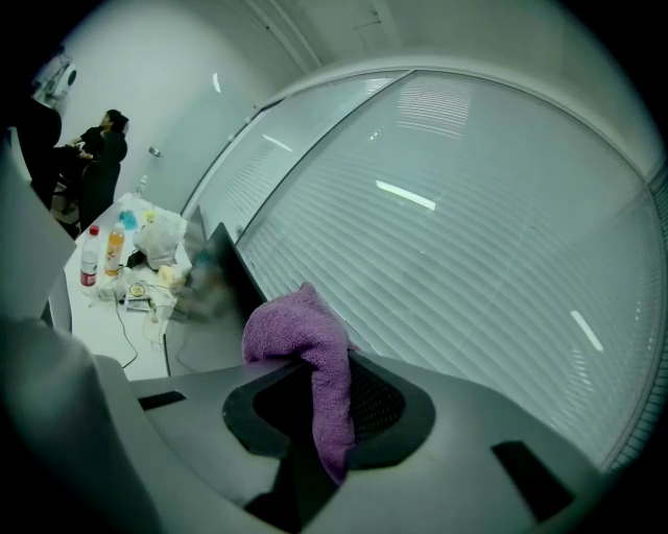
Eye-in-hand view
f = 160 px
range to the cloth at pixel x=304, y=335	0.08 metres
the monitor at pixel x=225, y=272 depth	0.19 metres
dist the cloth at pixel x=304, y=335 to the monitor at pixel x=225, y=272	0.17 metres
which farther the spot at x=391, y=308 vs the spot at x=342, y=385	The spot at x=391, y=308
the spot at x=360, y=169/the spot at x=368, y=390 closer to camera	The spot at x=368, y=390
